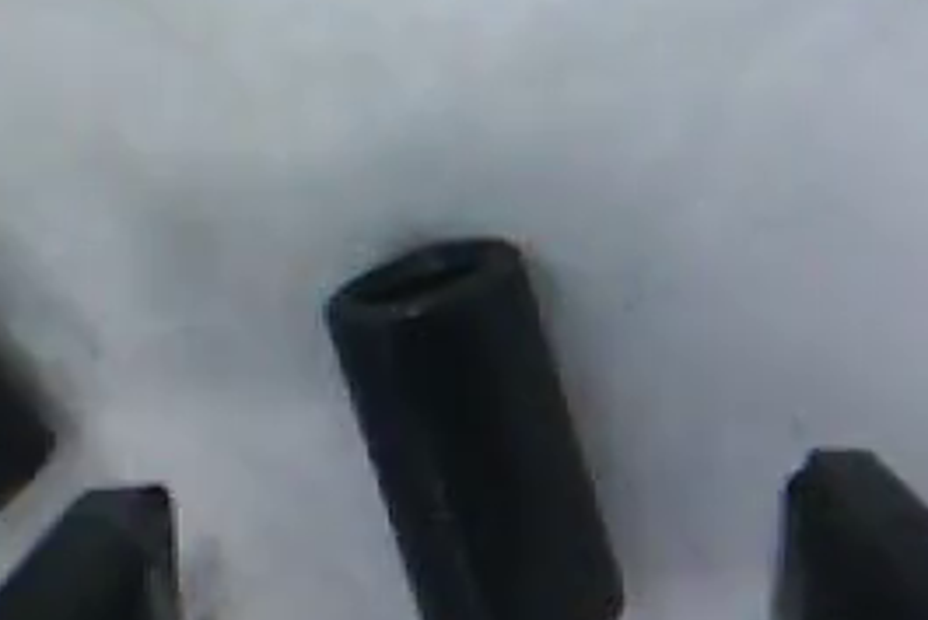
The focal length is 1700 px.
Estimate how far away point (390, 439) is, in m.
0.14
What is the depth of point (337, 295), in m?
0.15
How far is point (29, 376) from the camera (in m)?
0.15
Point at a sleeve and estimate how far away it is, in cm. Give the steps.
Pixel: (471, 453)
Endpoints: (378, 492), (575, 429)
Size in the image = √((575 − 378)² + (492 − 429)²) = 207 px
Actual size ≈ 1.8 cm
Depth = focal length × actual size ÷ size in the image = 1700 × 1.8 ÷ 207 = 14.8 cm
